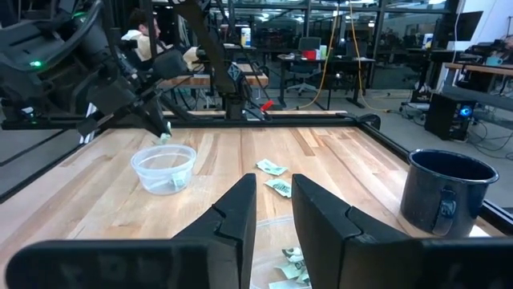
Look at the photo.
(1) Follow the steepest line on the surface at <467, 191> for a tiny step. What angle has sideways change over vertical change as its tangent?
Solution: 1 degree.
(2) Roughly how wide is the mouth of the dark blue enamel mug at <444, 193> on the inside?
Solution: 89 millimeters.
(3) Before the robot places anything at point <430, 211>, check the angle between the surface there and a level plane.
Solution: 89 degrees.
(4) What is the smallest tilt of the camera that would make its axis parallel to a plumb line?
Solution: 68 degrees.
